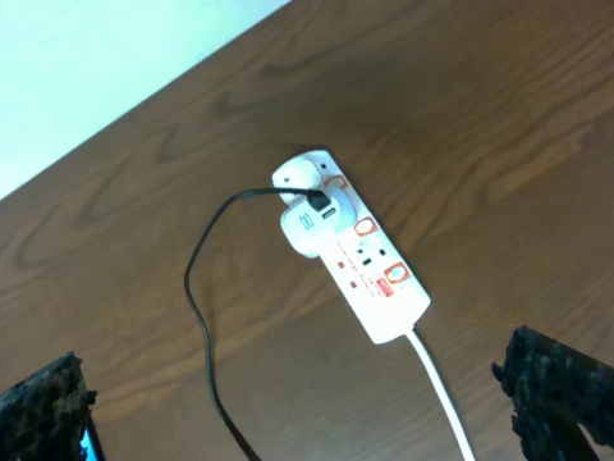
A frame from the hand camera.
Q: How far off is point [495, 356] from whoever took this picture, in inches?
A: About 15.0 inches.
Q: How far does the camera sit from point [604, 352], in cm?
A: Point [604, 352] sits about 36.5 centimeters away.
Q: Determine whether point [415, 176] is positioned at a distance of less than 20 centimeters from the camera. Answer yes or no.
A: no
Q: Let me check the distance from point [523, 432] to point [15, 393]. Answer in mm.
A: roughly 102 millimeters
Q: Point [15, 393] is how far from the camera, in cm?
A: The depth is 7.4 centimeters.
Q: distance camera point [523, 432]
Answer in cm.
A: It's about 9.0 centimeters away.
